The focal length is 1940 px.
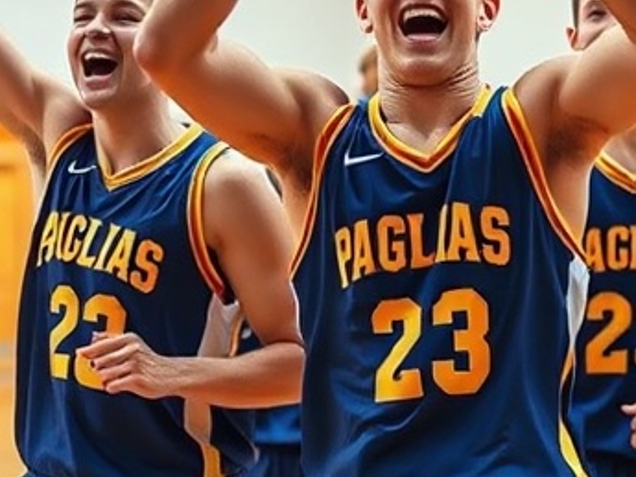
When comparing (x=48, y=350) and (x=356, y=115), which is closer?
(x=356, y=115)

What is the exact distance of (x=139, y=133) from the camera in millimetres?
4173

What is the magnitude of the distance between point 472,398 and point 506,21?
21.3 meters

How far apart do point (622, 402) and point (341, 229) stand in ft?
4.86

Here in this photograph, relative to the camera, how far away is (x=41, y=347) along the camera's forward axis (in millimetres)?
4150

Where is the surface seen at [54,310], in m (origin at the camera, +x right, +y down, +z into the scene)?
(-0.55, 0.15, 4.10)

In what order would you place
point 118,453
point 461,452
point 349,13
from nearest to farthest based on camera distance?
point 461,452 → point 118,453 → point 349,13

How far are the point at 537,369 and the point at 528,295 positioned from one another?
0.13 meters

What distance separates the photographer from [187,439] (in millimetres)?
4058

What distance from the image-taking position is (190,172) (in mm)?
4087

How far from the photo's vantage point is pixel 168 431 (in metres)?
4.04

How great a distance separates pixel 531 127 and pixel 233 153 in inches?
38.0

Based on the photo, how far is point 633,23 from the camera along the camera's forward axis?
3020mm

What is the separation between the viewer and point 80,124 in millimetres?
4347

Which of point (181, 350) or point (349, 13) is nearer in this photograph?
point (181, 350)

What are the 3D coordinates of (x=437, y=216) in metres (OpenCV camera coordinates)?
(0.20, -0.04, 3.29)

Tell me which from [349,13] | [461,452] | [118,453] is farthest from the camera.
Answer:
[349,13]

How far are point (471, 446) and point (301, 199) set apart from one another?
1.81 ft

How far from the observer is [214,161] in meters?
4.10

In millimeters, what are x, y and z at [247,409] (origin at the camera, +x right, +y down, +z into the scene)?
(-148, 365, 4180)

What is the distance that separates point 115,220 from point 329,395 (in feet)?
2.82

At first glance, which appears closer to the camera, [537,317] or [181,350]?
[537,317]

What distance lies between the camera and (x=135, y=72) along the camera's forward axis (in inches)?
164
